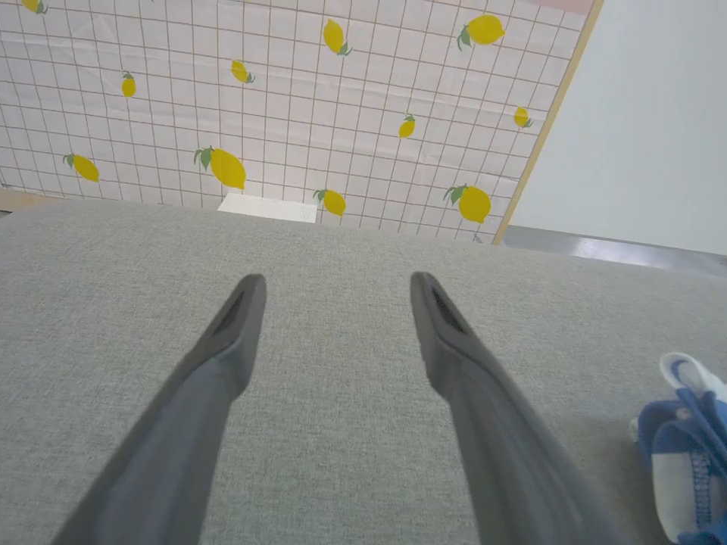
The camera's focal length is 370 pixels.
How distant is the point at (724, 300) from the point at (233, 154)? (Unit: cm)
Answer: 82.7
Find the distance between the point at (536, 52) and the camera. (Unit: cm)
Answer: 72.7
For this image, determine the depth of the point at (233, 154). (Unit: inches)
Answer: 31.4
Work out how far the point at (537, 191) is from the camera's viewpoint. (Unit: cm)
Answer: 109.3
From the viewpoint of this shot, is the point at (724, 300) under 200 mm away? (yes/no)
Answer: No.
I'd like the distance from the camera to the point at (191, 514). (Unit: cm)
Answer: 6.1
